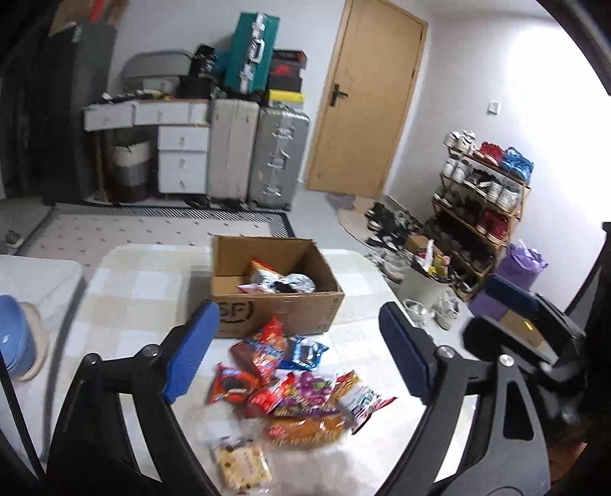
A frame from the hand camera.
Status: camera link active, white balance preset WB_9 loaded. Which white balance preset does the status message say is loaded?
WB_9
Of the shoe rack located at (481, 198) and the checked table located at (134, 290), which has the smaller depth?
The checked table
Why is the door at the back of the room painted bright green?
It isn't green; it's light brown wood.
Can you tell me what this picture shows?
Two dark robot arms with blue parts reach toward a checked table holding an open cardboard box and a pile of colourful snack packets, with suitcases, a wooden door and a shoe rack in the room behind.
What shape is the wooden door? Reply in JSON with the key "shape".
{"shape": "rectangular"}
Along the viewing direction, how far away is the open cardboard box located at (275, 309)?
38.8 centimetres
